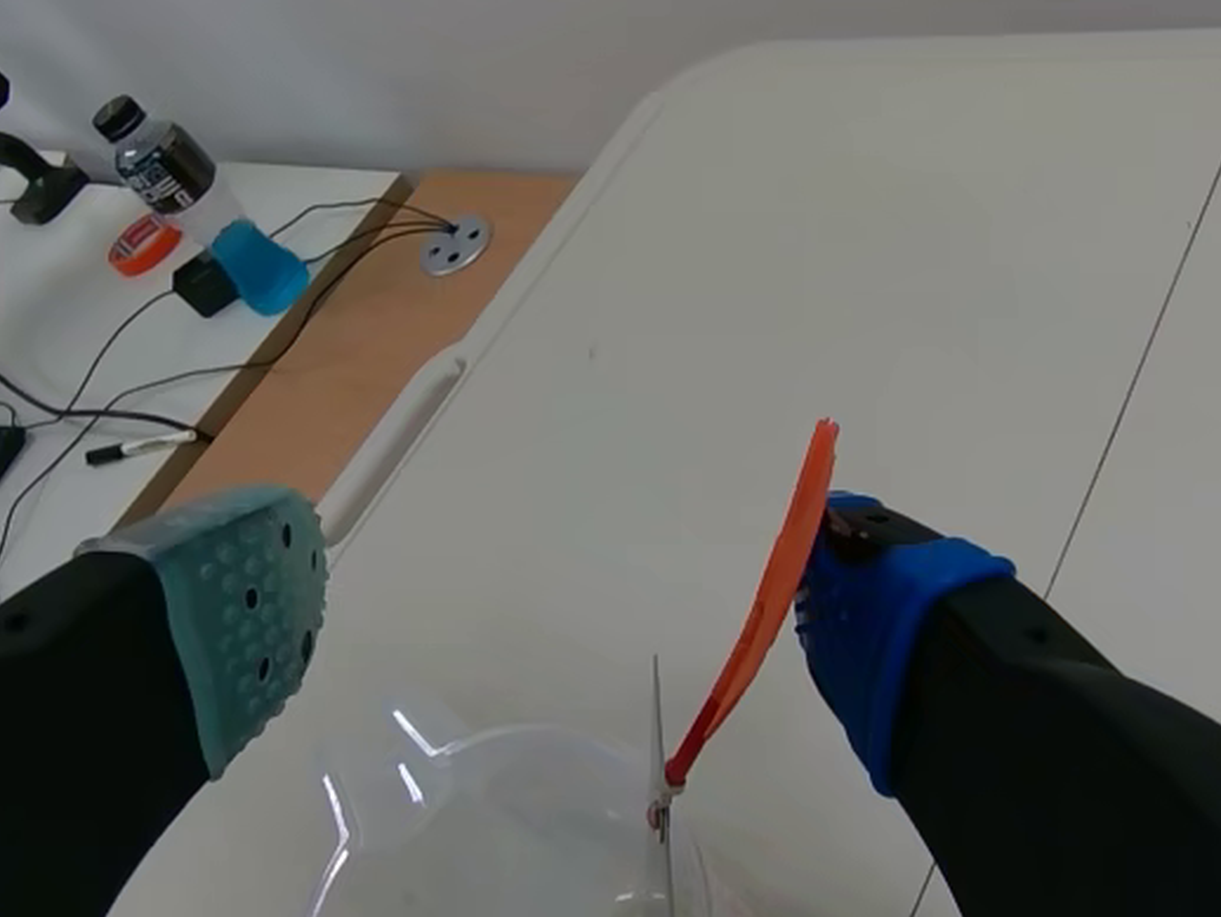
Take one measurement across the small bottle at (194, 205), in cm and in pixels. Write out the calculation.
True size: about 5.9 cm
Endpoints: (175, 225), (222, 179)
Size in pixels = sqrt((222 - 175)^2 + (225 - 179)^2) = 66 px
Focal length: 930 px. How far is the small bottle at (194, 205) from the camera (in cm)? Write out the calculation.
Depth = focal length * true size / size in pixels = 930 * 5.9 / 66 = 83.1 cm
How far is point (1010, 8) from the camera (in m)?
0.52
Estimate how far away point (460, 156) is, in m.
0.91
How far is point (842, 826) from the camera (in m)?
0.25
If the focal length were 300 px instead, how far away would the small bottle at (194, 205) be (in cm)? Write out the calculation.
Depth = focal length * true size / size in pixels = 300 * 5.9 / 66 = 26.8 cm
